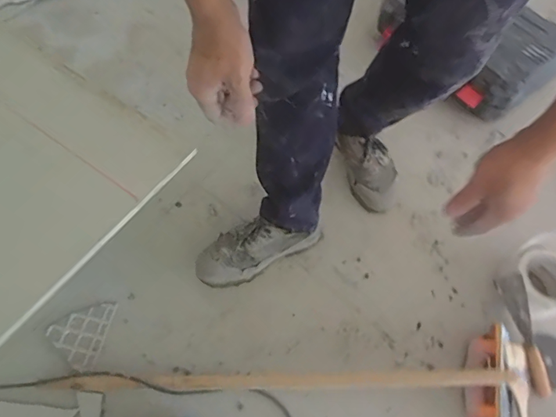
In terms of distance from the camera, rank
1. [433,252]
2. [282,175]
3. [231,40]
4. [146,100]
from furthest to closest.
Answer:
1. [146,100]
2. [433,252]
3. [282,175]
4. [231,40]

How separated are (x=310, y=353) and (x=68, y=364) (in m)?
0.412

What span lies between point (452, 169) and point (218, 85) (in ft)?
2.180

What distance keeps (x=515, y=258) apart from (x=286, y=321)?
1.493 ft

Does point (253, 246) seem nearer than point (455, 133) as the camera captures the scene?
Yes

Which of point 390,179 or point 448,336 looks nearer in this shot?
point 448,336

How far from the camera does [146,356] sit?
2.463ft

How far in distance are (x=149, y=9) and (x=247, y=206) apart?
635mm

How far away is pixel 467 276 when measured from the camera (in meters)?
0.828

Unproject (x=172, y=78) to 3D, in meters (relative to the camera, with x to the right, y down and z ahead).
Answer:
(-0.254, -0.313, 1.044)

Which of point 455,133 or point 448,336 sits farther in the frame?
point 455,133

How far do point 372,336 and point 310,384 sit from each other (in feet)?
0.459

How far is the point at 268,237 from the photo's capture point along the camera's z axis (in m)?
0.774

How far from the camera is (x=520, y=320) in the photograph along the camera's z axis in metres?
0.766

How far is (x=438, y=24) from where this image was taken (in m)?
0.503

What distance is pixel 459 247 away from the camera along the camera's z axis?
855 millimetres

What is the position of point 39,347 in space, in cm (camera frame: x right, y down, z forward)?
(-40.3, 23.5, 73.3)

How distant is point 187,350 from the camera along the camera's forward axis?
2.486 feet

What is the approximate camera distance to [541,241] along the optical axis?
79.7 cm

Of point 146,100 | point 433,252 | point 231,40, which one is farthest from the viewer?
point 146,100

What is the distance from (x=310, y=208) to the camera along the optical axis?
77.4 cm

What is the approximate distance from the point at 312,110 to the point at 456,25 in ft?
0.689

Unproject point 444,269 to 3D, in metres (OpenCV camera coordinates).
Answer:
(0.320, 0.118, 0.840)
